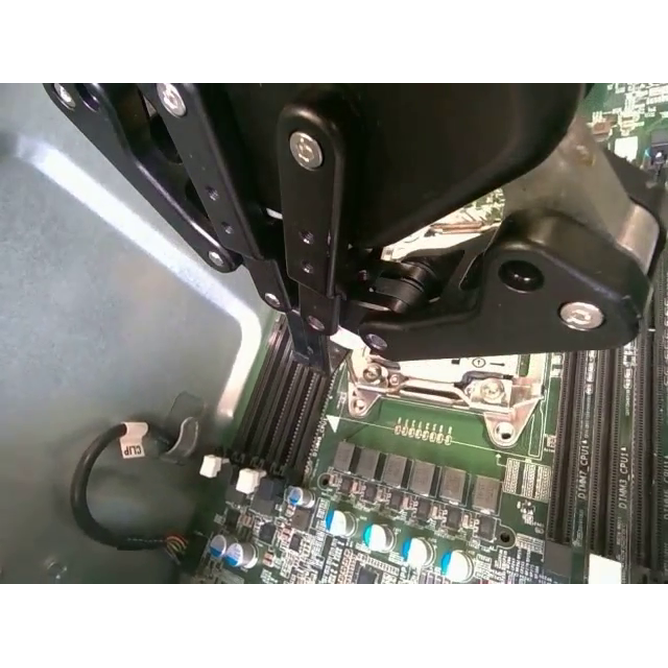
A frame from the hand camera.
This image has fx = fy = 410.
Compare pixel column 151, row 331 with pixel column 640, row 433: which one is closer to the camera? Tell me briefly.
The closer one is pixel column 640, row 433.
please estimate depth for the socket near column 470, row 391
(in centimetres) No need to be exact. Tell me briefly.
Roughly 15 centimeters.
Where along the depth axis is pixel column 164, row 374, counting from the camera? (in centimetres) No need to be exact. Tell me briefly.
The depth is 17 centimeters.
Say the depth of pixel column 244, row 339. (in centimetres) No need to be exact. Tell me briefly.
Its depth is about 21 centimeters.
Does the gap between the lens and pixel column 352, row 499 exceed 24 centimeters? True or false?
False.
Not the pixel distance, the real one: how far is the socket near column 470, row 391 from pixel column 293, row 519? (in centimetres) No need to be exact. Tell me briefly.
I'd say 8 centimeters.
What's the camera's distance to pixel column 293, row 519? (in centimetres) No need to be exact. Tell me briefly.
About 16 centimeters from the camera.
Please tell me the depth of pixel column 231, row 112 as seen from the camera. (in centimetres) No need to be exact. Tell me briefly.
Depth: 7 centimeters.
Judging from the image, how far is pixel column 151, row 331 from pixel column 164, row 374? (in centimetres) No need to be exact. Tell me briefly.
Best guess: 2 centimeters.
